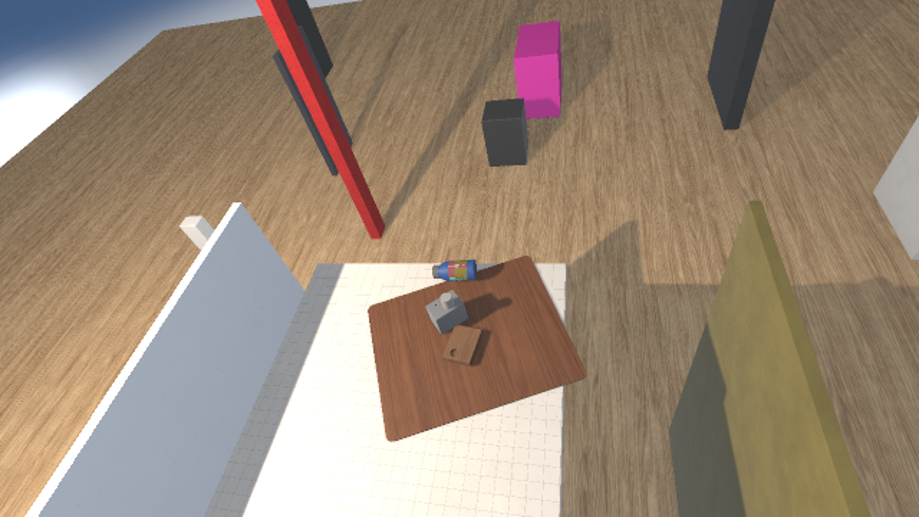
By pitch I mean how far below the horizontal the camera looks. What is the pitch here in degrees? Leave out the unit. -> 48
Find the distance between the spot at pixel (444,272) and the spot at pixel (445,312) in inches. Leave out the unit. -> 4.6
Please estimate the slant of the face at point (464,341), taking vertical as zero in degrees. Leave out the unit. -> 90
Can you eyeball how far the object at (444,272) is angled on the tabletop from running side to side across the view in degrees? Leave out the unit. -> 5
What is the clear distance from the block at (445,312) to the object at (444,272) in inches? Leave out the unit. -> 2.0
